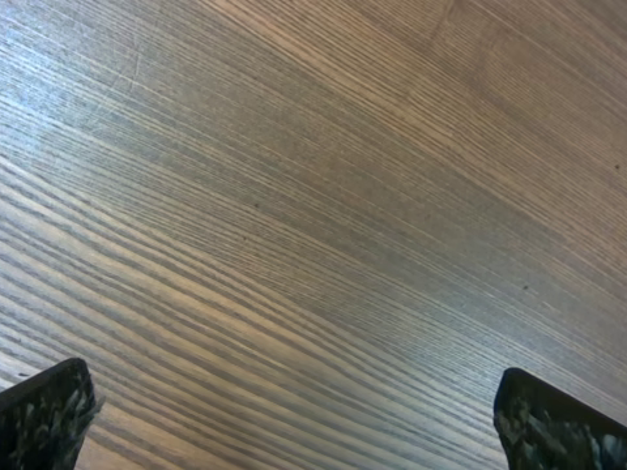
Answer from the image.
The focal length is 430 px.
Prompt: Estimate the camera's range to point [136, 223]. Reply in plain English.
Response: 21.7 centimetres from the camera.

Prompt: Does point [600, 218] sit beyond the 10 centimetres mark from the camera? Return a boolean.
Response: true

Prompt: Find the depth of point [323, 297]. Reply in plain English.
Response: 24.6 centimetres or so.

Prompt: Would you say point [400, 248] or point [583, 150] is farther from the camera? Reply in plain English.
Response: Point [583, 150] lies farther out.

